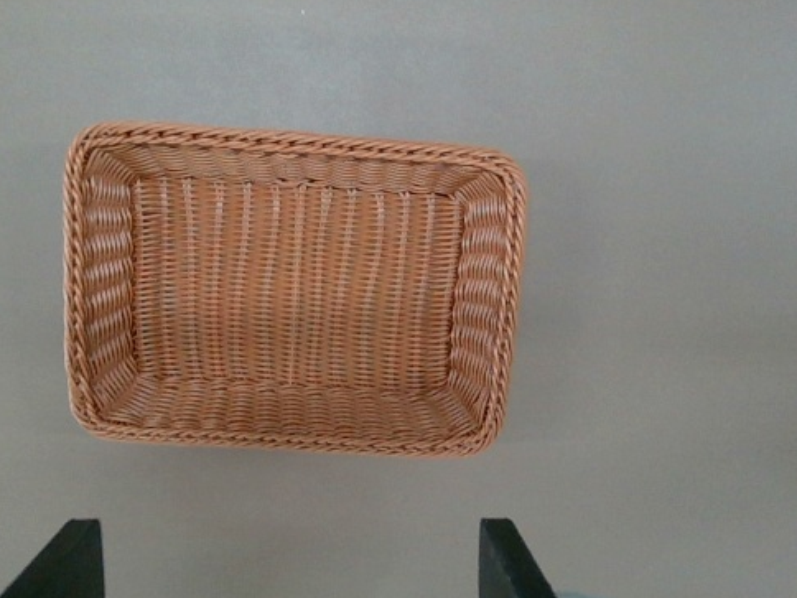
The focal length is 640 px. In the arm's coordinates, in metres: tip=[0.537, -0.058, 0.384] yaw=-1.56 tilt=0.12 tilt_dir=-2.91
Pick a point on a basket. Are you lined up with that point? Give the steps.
Basket: at (279, 289)
Going straight down, the gripper lands at: (308, 274)
Gap right in the picture ≈ -0.024 m
Gap up in the picture ≈ -0.012 m
Picture right, in the arm's axes = (cos(yaw), sin(yaw)) = (cos(-1.56), sin(-1.56)) = (0.011, -1.000)
Picture up, in the arm's axes = (-sin(yaw), cos(yaw)) = (1.000, 0.011)
Move = gap right × picture right + gap up × picture up = -0.024 × (0.011, -1.000) + (-0.012) × (1.000, 0.011) = (-0.012, 0.024) m
New position = tip + move = (0.537, -0.058) + (-0.012, 0.024) = (0.525, -0.034) m
Distance to move = √((-0.012)² + 0.024²) = 0.027 m
Lined up (within 0.02 m)? 0.027 ≥ 0.02, so no
